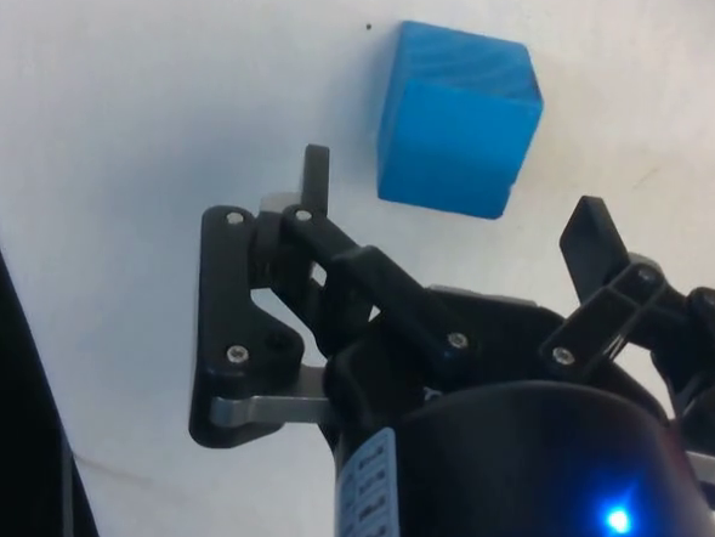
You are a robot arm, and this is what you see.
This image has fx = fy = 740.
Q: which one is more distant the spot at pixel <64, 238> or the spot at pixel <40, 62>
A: The spot at pixel <64, 238>
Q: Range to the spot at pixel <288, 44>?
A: 29.7 cm
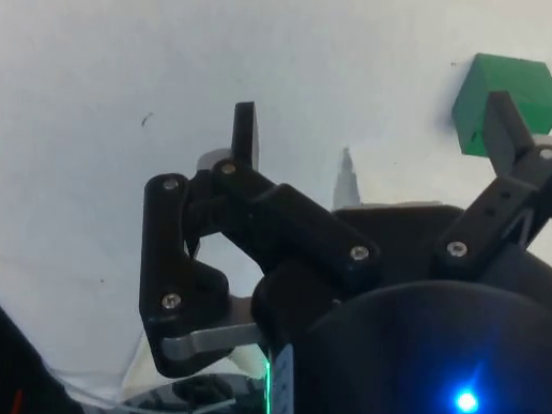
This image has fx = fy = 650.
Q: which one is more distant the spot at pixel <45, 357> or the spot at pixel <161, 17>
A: The spot at pixel <45, 357>
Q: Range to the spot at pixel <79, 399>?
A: 79.3 cm
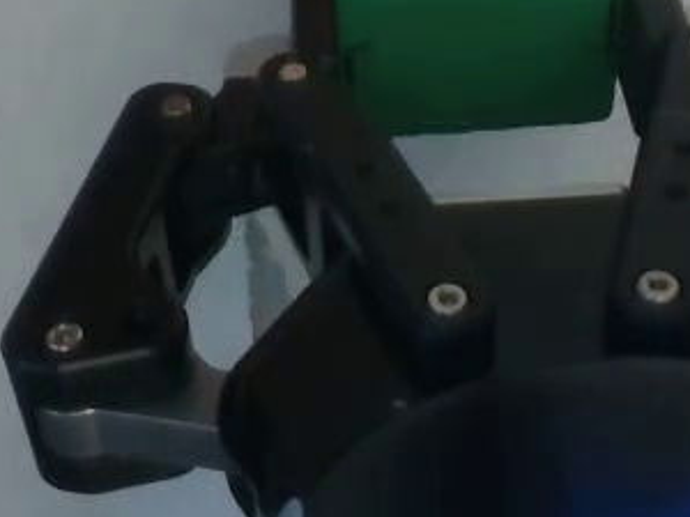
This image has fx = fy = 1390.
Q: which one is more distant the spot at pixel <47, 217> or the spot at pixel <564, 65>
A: The spot at pixel <47, 217>
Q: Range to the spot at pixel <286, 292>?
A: 43.2 cm
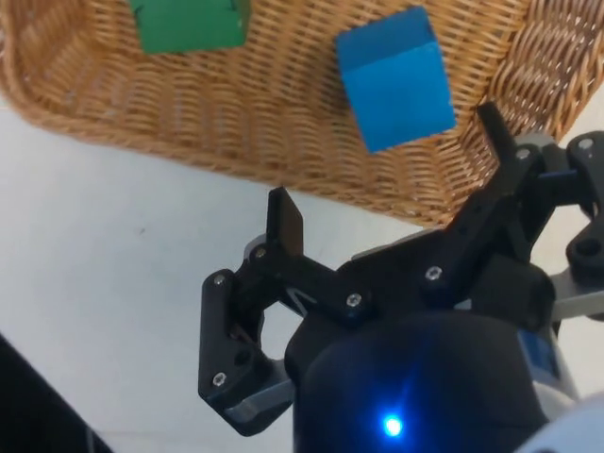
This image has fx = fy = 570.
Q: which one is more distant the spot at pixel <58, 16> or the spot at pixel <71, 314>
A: The spot at pixel <71, 314>
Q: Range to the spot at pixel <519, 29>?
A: 32.7 cm
